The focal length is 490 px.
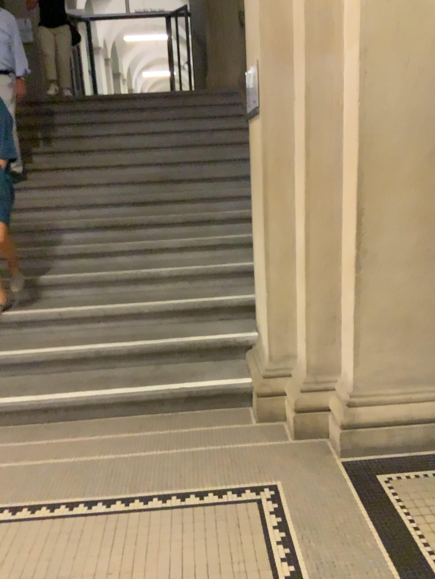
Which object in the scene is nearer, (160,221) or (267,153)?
(267,153)

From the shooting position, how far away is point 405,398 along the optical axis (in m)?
2.26

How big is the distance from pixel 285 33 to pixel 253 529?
2.10 m

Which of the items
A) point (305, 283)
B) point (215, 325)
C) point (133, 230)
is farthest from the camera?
point (133, 230)

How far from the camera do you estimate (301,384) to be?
98.9 inches

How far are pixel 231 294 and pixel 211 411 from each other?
3.12ft

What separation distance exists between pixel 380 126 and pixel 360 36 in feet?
1.17

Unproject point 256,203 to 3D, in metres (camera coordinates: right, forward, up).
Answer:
(0.22, 2.73, 0.45)

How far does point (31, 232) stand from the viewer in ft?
13.2

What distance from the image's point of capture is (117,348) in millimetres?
3053

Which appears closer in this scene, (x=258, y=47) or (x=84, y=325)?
(x=258, y=47)

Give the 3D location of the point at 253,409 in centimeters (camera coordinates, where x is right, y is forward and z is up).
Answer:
(20, 262, -68)

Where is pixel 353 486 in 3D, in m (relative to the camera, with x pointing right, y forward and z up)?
(0.59, 2.09, -0.87)

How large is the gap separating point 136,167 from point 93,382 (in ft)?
8.37

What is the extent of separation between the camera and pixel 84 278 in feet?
11.8

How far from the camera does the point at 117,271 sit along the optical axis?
3637mm

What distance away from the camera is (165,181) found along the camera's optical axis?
178 inches

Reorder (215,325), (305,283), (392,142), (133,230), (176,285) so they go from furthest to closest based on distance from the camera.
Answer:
(133,230) > (176,285) > (215,325) > (305,283) > (392,142)

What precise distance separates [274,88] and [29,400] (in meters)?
2.12

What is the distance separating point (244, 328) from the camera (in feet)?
10.3

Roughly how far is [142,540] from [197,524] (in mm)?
216

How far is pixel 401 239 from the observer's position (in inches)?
83.3

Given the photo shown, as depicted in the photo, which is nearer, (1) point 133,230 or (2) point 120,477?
(2) point 120,477
